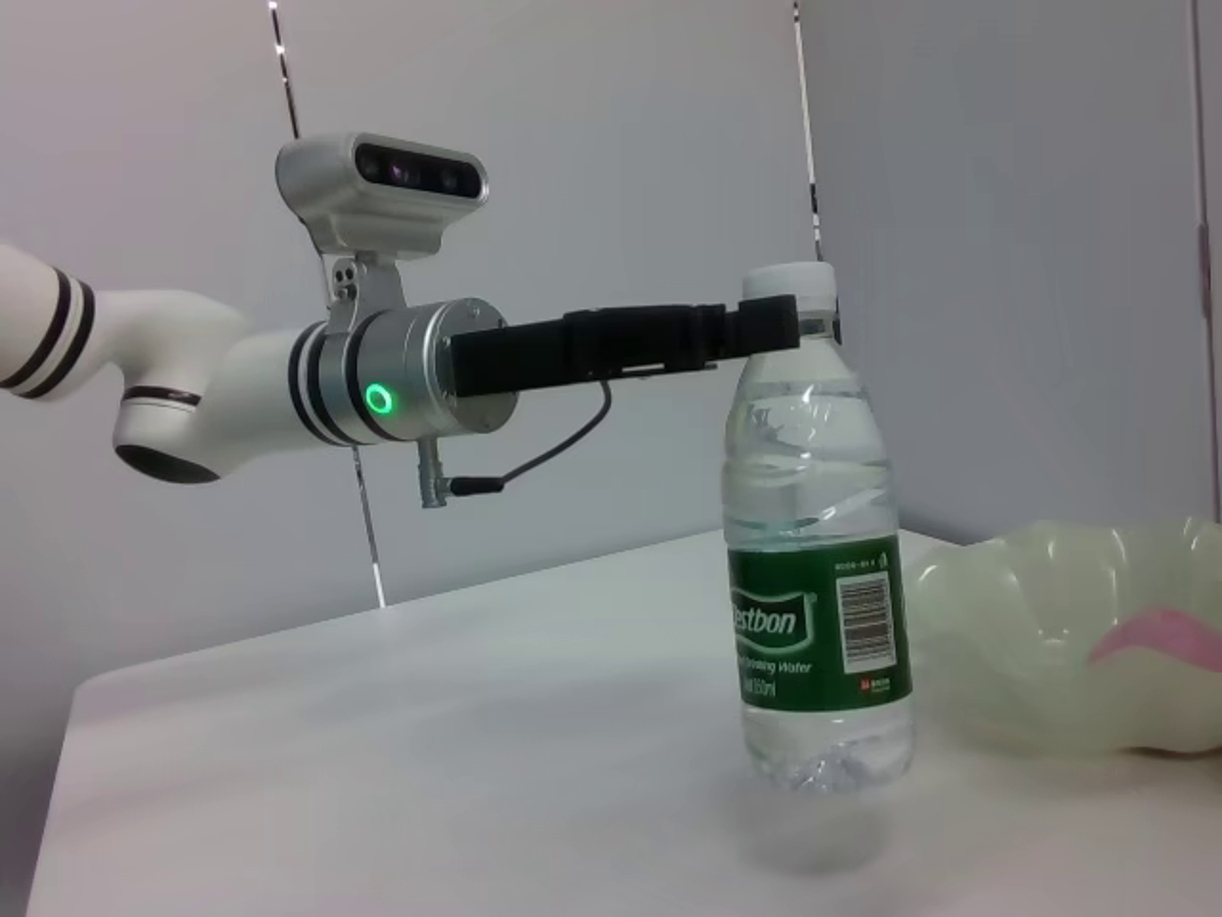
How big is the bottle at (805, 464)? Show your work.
True size ≈ 17.8 cm
Opposite edges: (789, 264), (832, 791)
Apparent size = √((832 − 789)² + (791 − 264)²) = 529 px
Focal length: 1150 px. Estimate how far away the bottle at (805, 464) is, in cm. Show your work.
Depth = focal length × true size ÷ apparent size = 1150 × 17.8 ÷ 529 = 38.7 cm
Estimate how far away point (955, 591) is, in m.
0.605
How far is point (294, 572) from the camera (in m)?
0.872
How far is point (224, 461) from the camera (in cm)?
54.1
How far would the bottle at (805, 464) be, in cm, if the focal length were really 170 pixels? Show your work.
Depth = focal length × true size ÷ apparent size = 170 × 17.8 ÷ 529 = 5.7 cm
